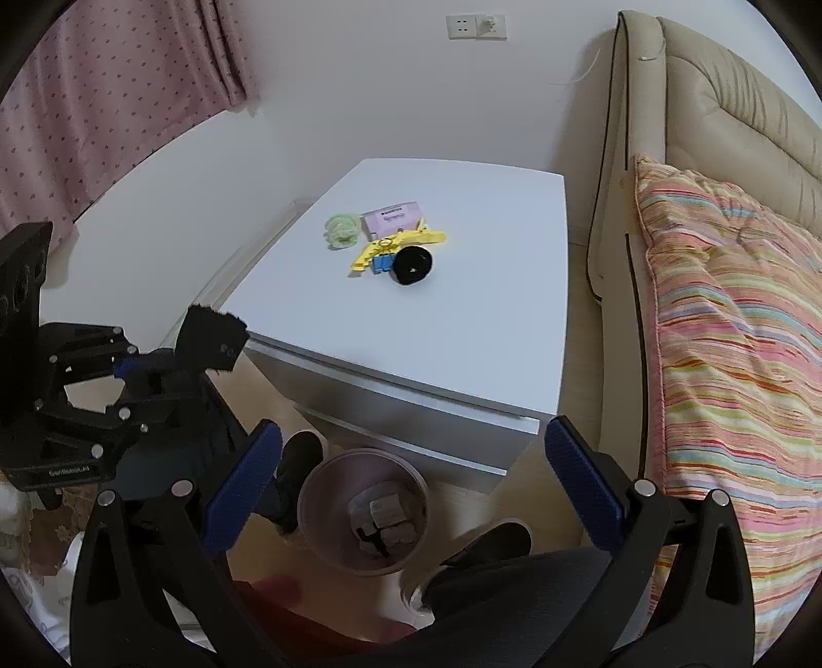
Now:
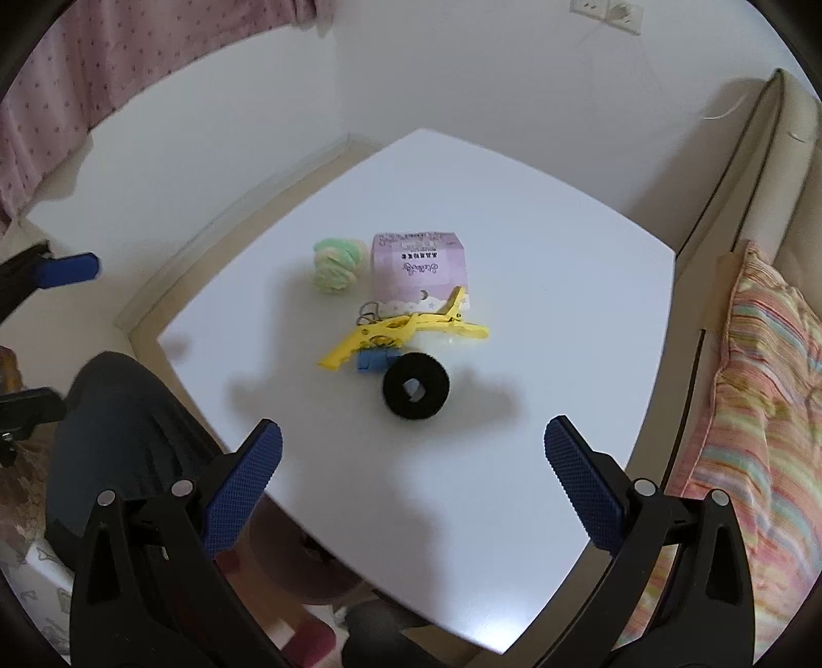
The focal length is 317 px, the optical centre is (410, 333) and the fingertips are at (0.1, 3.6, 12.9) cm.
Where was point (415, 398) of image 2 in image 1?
[413, 270]
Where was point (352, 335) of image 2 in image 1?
[367, 246]
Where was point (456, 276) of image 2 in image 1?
[416, 216]
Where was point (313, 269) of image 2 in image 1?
[323, 241]
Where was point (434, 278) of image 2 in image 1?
[404, 220]
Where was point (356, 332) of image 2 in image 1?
[369, 245]
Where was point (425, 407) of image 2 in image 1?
[419, 273]
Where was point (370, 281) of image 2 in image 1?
[365, 230]
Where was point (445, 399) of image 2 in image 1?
[430, 268]
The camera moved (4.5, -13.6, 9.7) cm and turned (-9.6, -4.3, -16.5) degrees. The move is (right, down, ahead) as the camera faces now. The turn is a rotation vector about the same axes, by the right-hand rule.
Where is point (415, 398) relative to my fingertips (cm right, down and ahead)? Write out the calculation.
In image 1: (413, 270)
Lens distortion: small
With the camera's turn undone = (413, 270) rotated by (9.6, 4.3, 16.5) degrees = (464, 220)
Parallax in y = 220 - 398 = -178 px
Pixels from centre = 220 - 333 = -113 px
Depth = (focal length * move down - pixels from centre * move ahead) / parallax = (317 * (-13.6) - (-113) * 9.7) / (-178) = (-4311.2 - (-1096.1)) / (-178) = -3215.1 / (-178) = 18.1 cm
Right of the camera = (x - centre x) * depth / focal length = (415 - 410) * 18.1 / 317 = 0.3 cm
Down from the camera = (y - centre y) * depth / focal length = (398 - 333) * 18.1 / 317 = 3.7 cm
From the fingertips = (right, down, depth) - fingertips = (0.3, 3.7, 18.1) - (0.1, 3.6, 12.9) = (0.2, 0.1, 5.2) cm
Between the fingers? no
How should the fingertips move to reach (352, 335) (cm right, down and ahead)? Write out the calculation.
In image 1: (367, 246)
Lens distortion: small
With the camera's turn undone = (367, 246) rotated by (9.6, 4.3, 16.5) degrees = (425, 181)
Parallax in y = 181 - 335 = -154 px
Pixels from centre = 181 - 333 = -152 px
Depth = (focal length * move down - pixels from centre * move ahead) / parallax = (317 * (-13.6) - (-152) * 9.7) / (-154) = (-4311.2 - (-1474.4)) / (-154) = -2836.8 / (-154) = 18.4 cm
Right of the camera = (x - centre x) * depth / focal length = (352 - 410) * 18.4 / 317 = -3.4 cm
Down from the camera = (y - centre y) * depth / focal length = (335 - 333) * 18.4 / 317 = 0.1 cm
From the fingertips = (right, down, depth) - fingertips = (-3.4, 0.1, 18.4) - (0.1, 3.6, 12.9) = (-3.5, -3.5, 5.5) cm
Between the fingers? no
